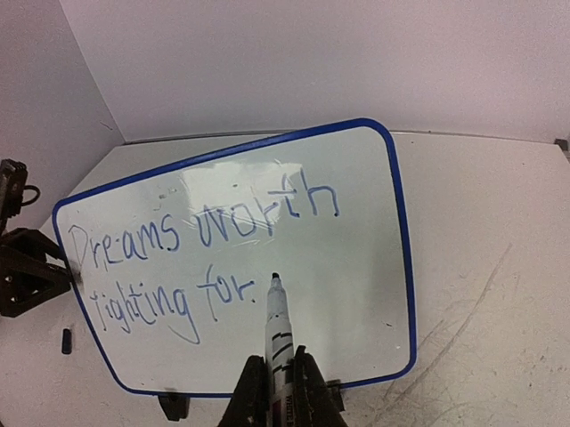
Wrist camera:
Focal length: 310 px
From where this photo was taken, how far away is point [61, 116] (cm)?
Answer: 65.0
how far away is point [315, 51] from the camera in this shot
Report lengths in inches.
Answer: 19.7
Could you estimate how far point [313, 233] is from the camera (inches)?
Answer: 8.2
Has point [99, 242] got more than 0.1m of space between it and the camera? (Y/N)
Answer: Y.
